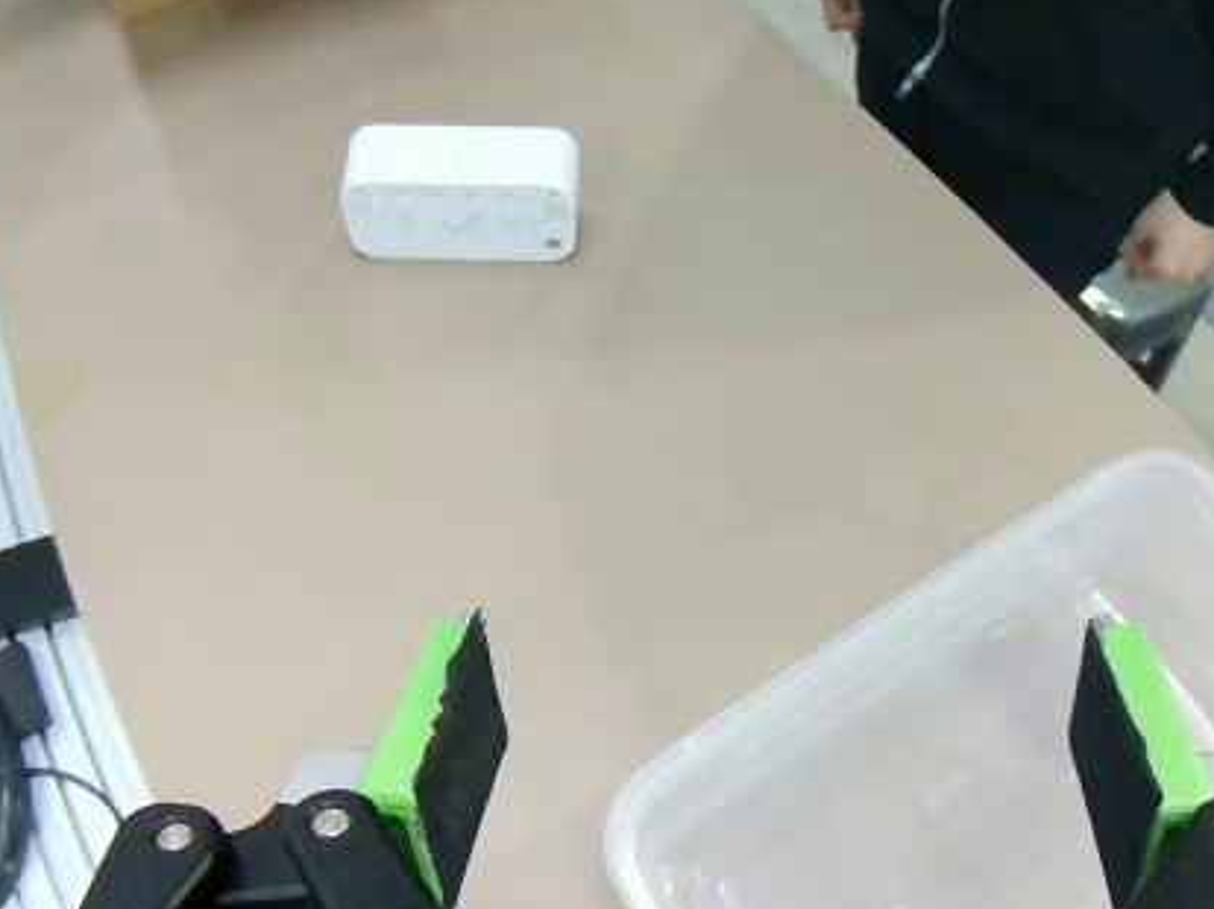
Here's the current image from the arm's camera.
Query: Determine the length of the bare clock.
(A) 26.3 cm (B) 7.0 cm (C) 13.6 cm (D) 50.8 cm
Result: (C) 13.6 cm
Query: which of the tub and the bare clock does the camera see from farther away
(A) the bare clock (B) the tub
Result: (A) the bare clock
Query: How wide does the hand have to open to take the bare clock?
(A) 1.7 cm (B) 2.9 cm (C) 7.8 cm (D) 4.7 cm
Result: (C) 7.8 cm
